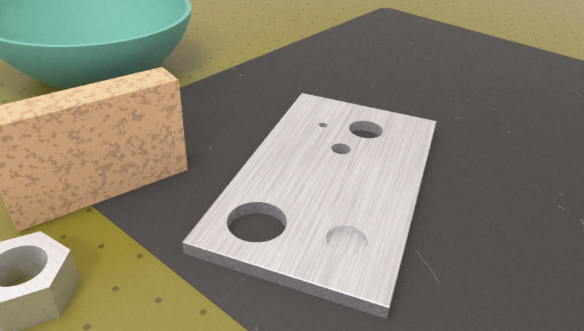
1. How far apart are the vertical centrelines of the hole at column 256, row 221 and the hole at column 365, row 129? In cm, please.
13 centimeters
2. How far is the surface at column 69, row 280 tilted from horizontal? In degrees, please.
90°
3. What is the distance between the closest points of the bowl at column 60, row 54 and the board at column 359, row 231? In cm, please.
11 centimeters
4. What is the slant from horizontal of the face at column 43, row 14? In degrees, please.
57°
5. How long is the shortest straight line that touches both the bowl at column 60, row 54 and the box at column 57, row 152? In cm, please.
8 centimeters
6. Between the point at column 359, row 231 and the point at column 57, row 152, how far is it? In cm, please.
17 centimeters
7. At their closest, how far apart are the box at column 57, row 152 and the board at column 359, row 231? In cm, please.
4 centimeters
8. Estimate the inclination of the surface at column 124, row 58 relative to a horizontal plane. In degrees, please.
65°
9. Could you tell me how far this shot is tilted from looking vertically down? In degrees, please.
55°
